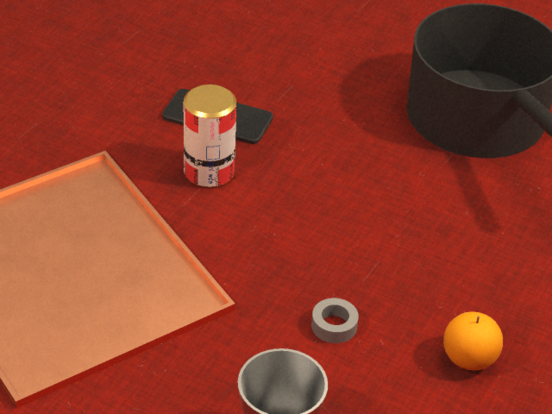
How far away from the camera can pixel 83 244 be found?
161.0 cm

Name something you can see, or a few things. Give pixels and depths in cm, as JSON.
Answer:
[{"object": "can", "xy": [210, 135], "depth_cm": 163.8}]

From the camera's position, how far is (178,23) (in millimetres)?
1966

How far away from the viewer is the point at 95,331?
150.7 cm

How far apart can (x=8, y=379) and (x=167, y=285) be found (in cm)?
22.4

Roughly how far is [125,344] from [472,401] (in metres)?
0.39

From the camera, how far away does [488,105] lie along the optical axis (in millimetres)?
1705

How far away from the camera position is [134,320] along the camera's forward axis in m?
1.52

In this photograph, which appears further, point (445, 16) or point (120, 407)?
point (445, 16)

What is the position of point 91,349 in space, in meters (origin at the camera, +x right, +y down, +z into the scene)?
(-0.208, 0.161, 1.487)

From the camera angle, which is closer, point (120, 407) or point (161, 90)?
point (120, 407)

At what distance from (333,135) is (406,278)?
0.28 metres

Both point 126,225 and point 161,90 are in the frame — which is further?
point 161,90

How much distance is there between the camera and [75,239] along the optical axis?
161.6 cm

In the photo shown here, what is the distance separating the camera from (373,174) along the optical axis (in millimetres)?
1733

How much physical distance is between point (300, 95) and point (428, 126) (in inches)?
7.59

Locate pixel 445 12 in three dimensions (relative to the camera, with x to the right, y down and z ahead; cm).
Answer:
(23.5, -26.9, 182.4)

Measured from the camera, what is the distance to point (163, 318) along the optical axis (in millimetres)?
1526
